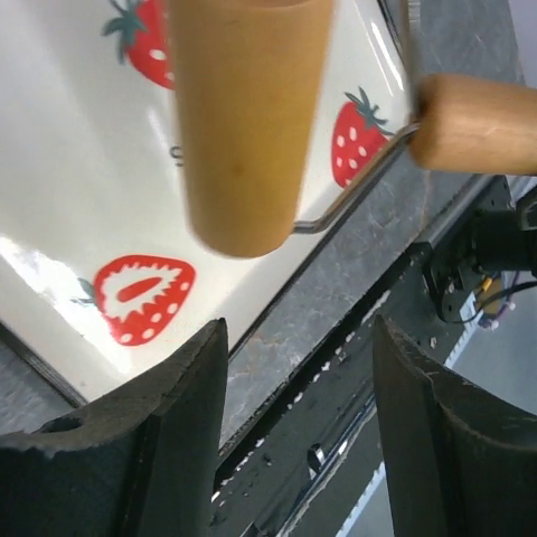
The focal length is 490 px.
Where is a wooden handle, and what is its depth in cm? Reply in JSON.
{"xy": [499, 128], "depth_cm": 13.8}
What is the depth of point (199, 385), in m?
0.102
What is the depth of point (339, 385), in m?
0.369
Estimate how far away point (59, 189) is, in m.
0.223
